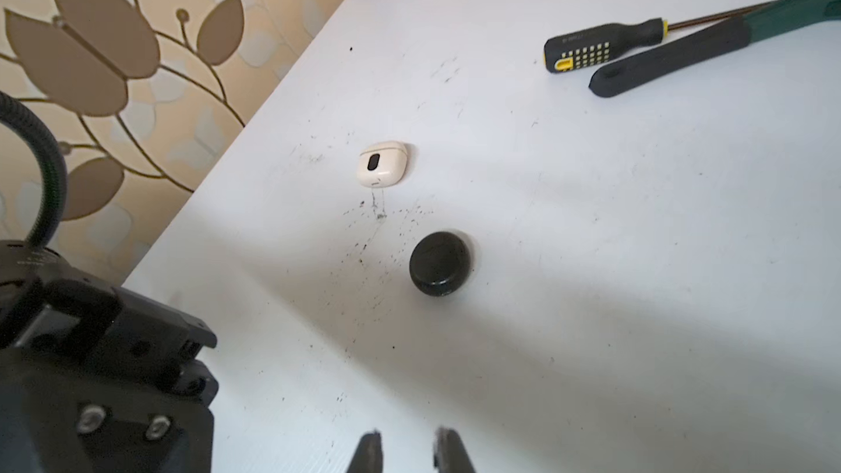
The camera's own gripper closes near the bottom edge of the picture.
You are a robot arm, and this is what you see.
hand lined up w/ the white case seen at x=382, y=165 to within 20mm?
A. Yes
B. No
B
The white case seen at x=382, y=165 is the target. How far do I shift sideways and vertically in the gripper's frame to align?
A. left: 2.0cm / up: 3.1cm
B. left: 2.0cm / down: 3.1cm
B
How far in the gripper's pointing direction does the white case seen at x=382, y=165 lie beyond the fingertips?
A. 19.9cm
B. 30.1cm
B
